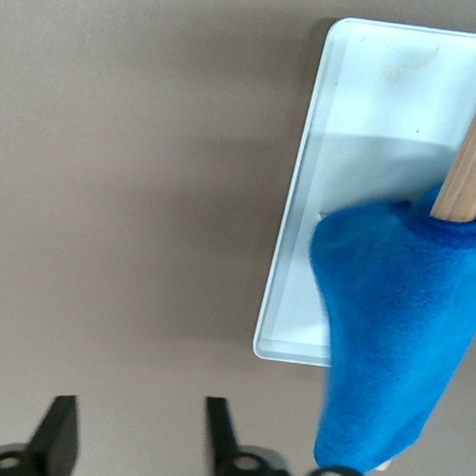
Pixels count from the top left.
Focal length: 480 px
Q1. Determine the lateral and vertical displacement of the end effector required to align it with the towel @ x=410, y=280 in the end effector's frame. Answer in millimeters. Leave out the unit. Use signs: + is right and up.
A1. [113, 50]

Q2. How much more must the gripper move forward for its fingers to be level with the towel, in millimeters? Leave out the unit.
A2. 46

